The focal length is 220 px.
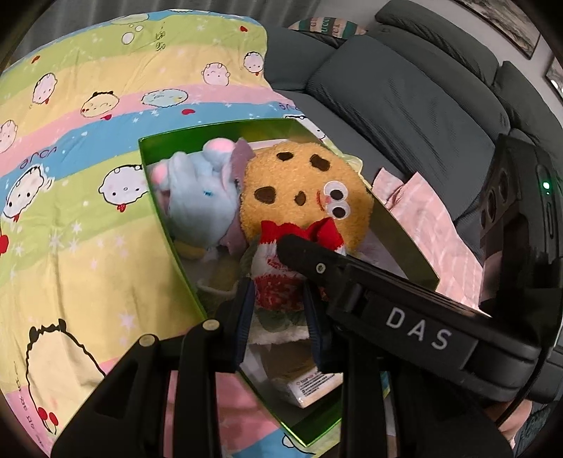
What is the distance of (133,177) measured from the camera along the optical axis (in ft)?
0.71

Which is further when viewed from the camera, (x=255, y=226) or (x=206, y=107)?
(x=206, y=107)

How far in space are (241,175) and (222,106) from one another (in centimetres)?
30.1

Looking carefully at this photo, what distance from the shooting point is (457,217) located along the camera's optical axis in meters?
0.52

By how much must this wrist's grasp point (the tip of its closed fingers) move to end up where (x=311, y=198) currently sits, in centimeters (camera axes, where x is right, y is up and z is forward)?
(2.4, 6.1, 4.3)

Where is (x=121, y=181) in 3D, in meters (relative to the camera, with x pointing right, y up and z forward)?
(-0.197, 0.062, 0.208)

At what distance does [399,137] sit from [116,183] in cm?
65.9

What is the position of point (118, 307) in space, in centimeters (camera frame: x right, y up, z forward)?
(-14.3, -6.6, 14.0)

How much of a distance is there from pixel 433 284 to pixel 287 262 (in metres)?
0.17

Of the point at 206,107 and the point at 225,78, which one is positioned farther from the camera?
the point at 225,78

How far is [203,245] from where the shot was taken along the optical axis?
0.16 m

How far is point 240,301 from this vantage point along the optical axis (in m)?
0.09

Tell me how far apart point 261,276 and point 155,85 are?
0.50m

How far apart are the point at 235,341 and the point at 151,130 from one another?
33.6cm

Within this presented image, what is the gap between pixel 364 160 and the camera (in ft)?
1.57

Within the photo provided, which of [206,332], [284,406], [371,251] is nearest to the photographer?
[206,332]

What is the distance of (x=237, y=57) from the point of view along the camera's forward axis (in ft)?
1.42

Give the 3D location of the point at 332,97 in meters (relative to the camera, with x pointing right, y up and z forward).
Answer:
(0.165, 0.437, 0.599)

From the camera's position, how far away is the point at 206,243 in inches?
6.34

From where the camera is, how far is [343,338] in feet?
0.24

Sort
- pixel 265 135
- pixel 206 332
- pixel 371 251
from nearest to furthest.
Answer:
1. pixel 206 332
2. pixel 371 251
3. pixel 265 135

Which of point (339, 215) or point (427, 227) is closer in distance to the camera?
point (339, 215)

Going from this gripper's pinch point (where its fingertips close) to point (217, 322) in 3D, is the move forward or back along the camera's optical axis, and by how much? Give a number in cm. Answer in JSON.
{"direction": "back", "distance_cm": 5.2}

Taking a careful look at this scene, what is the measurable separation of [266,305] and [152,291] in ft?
0.36

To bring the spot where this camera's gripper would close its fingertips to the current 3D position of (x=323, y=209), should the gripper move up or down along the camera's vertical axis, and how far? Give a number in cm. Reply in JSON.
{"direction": "up", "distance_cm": 5.3}

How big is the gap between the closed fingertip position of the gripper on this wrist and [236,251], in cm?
5.6

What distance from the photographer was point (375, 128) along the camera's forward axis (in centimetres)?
54.8
